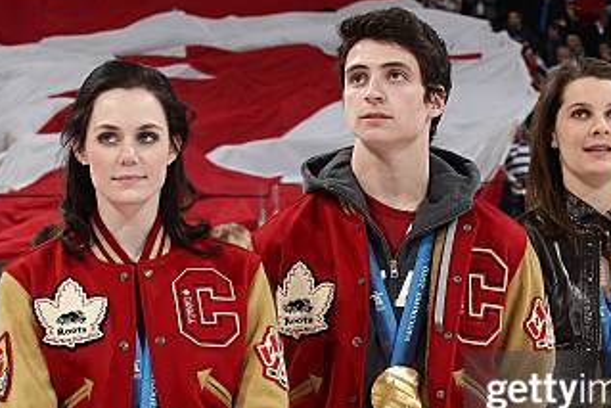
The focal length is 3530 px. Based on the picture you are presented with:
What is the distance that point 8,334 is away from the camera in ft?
19.2

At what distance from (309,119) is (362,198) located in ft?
87.6

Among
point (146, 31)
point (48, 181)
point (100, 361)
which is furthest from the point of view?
point (146, 31)

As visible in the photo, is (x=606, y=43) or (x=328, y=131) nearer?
(x=328, y=131)

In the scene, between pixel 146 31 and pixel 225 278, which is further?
pixel 146 31

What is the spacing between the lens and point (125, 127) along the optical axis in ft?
19.8

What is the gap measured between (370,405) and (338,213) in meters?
0.38

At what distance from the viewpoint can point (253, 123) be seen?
108 feet

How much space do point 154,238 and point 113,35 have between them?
101ft

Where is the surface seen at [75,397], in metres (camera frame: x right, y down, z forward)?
(-0.38, 0.32, 5.80)

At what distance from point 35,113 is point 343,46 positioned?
26431 mm

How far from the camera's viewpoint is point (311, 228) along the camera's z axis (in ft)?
20.2

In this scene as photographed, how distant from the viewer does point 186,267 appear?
237 inches

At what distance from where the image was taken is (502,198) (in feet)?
95.8

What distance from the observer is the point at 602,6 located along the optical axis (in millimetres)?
38493

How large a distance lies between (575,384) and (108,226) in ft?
3.18

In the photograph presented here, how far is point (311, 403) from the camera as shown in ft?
20.0

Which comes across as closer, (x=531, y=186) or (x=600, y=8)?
(x=531, y=186)

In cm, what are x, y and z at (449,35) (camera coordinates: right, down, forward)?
(148, -174, 3637)

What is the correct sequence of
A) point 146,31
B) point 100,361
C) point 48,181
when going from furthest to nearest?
point 146,31
point 48,181
point 100,361

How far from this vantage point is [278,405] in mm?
5828

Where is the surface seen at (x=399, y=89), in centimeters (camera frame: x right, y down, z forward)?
(16, -20, 608)

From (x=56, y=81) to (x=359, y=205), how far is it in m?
28.1
